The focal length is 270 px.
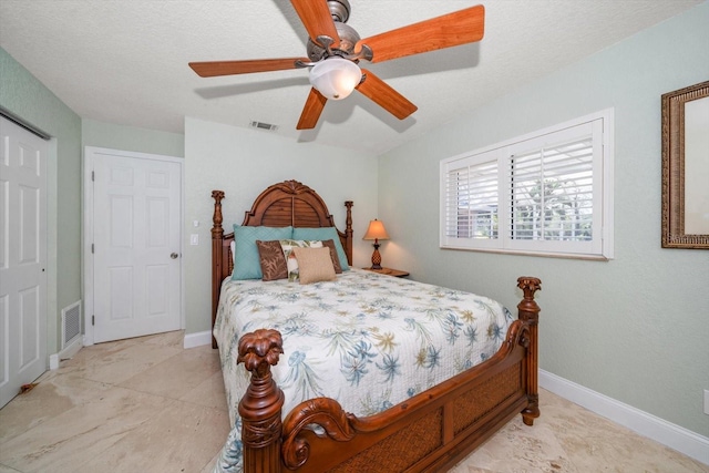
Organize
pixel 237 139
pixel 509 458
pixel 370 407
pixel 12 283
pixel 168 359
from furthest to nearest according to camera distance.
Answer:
pixel 237 139, pixel 168 359, pixel 12 283, pixel 509 458, pixel 370 407

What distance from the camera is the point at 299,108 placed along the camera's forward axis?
2711mm

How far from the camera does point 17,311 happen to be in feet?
6.88

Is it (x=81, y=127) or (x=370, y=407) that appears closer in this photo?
(x=370, y=407)

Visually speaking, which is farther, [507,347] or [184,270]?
[184,270]

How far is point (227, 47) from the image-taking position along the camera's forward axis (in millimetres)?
1811

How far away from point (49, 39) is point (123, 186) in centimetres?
173

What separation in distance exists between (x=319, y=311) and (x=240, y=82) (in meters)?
1.98

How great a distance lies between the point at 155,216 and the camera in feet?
10.9

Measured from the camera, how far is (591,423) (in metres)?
1.79

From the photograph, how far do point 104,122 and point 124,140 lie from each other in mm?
238

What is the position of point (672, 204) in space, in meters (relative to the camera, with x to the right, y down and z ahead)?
(1.83, -0.19, 1.57)

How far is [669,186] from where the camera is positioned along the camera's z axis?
158 centimetres

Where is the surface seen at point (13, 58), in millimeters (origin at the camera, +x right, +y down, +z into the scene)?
(-2424, -1269, 1943)

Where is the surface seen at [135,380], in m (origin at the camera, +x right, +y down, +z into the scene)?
(-1.82, 1.20, 2.27)

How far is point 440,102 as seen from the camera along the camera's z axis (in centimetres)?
257

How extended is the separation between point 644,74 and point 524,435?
7.72 feet

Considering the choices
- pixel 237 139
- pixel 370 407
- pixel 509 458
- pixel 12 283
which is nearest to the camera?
pixel 370 407

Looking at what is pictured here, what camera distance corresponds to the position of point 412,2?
4.81 feet

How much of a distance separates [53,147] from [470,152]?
393 cm

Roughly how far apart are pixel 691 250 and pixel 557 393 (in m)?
1.32

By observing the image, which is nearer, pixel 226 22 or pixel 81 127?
pixel 226 22

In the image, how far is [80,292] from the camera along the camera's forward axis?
2.97 m
